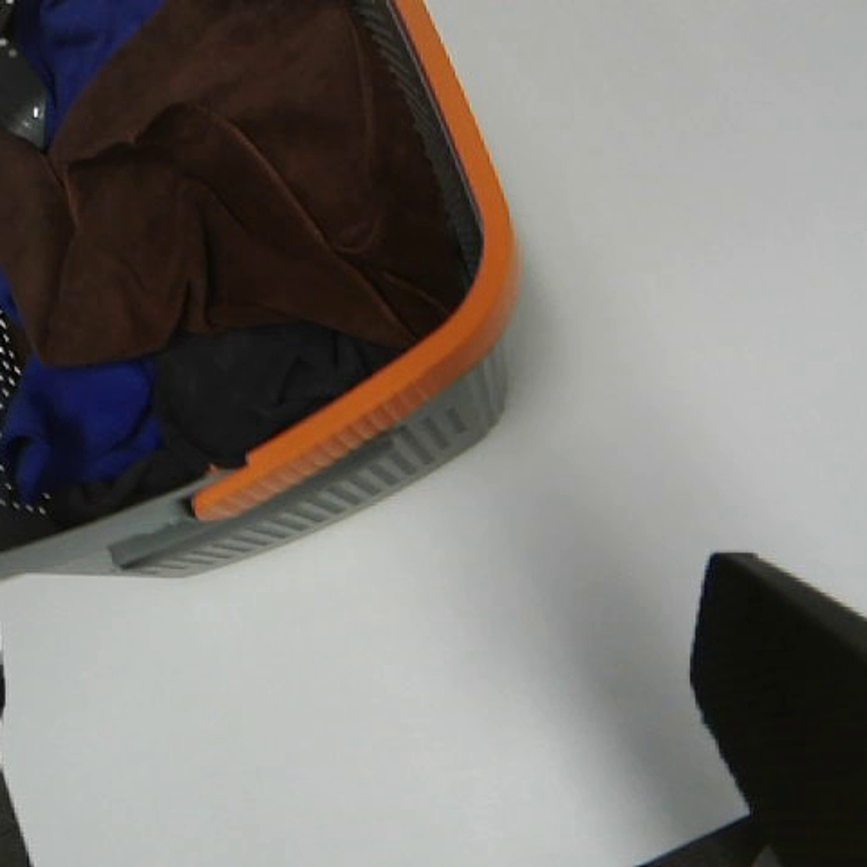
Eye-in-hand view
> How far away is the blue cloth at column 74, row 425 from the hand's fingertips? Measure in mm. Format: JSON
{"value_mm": 356}
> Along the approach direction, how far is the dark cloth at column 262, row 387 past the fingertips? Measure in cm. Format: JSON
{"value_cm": 30.4}
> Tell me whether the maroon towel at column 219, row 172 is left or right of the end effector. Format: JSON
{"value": "left"}
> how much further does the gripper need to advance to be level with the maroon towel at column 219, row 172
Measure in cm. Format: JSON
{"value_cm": 37.4}
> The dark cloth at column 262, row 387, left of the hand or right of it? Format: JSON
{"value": "left"}
